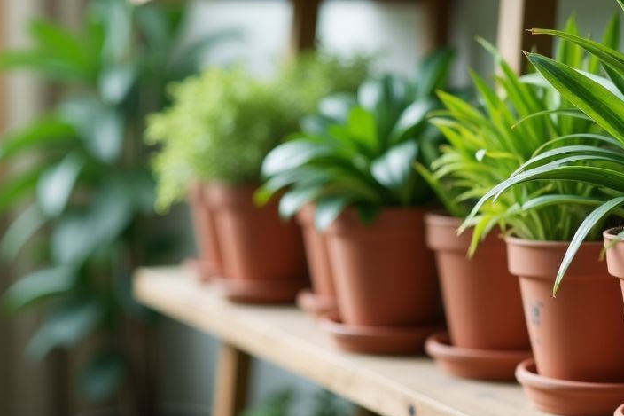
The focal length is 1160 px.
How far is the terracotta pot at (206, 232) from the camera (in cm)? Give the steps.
Edge pixels: (197, 184), (212, 280)
True size ≈ 15.1 cm
Size in the image = √((212 - 197)² + (280 - 184)²) = 97 px
Depth = focal length × true size / size in the image = 1160 × 15.1 / 97 = 180.6 cm
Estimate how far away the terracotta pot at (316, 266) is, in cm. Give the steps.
Edge pixels: (308, 205), (325, 311)
True size ≈ 13.4 cm
Size in the image = √((325 - 308)² + (311 - 205)²) = 107 px
Depth = focal length × true size / size in the image = 1160 × 13.4 / 107 = 145.3 cm
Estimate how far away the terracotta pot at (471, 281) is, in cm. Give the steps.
Edge pixels: (460, 218), (491, 351)
True size ≈ 13.0 cm
Size in the image = √((491 - 460)² + (351 - 218)²) = 137 px
Depth = focal length × true size / size in the image = 1160 × 13.0 / 137 = 110.1 cm
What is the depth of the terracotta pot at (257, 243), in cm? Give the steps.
Edge pixels: (252, 184), (252, 303)
True size ≈ 16.8 cm
Size in the image = 303 - 184 = 119 px
Depth = focal length × true size / size in the image = 1160 × 16.8 / 119 = 163.8 cm
